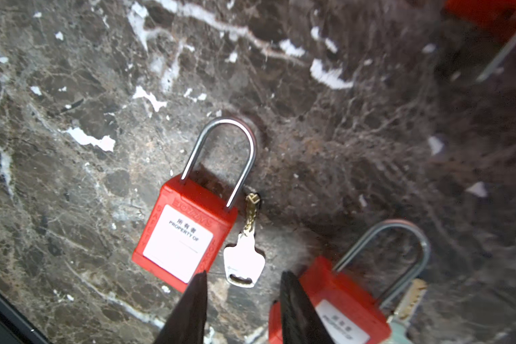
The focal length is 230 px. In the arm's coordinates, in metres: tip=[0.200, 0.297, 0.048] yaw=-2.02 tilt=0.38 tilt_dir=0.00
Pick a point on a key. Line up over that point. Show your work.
Key: pixel (244, 257)
Going straight down, the gripper lands at: (249, 241)
Gap right in the image ≈ -0.003 m
Gap up in the image ≈ -0.010 m
Image right, in the arm's axes = (cos(yaw), sin(yaw)) = (cos(-2.02), sin(-2.02)) = (-0.434, -0.901)
Image up, in the arm's axes = (-sin(yaw), cos(yaw)) = (0.901, -0.434)
Move = gap right × image right + gap up × image up = -0.003 × (-0.434, -0.901) + (-0.010) × (0.901, -0.434) = (-0.008, 0.007) m
Target = tip + move = (0.200, 0.297) + (-0.008, 0.007) = (0.192, 0.304) m
Length of the move = √((-0.008)² + 0.007²) = 0.011 m
Already lined up (within 0.02 m)? 0.011 < 0.02, so yes
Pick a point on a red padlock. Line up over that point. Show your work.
Red padlock: pixel (181, 236)
Going straight down, the gripper lands at: (249, 241)
Gap right in the image ≈ -0.032 m
Gap up in the image ≈ 0.009 m
Image right, in the arm's axes = (cos(yaw), sin(yaw)) = (cos(-2.02), sin(-2.02)) = (-0.434, -0.901)
Image up, in the arm's axes = (-sin(yaw), cos(yaw)) = (0.901, -0.434)
Move = gap right × image right + gap up × image up = -0.032 × (-0.434, -0.901) + 0.009 × (0.901, -0.434) = (0.022, 0.025) m
Target = tip + move = (0.200, 0.297) + (0.022, 0.025) = (0.222, 0.322) m
Length of the move = √(0.022² + 0.025²) = 0.033 m
Already lined up (within 0.02 m)? 0.033 ≥ 0.02, so no
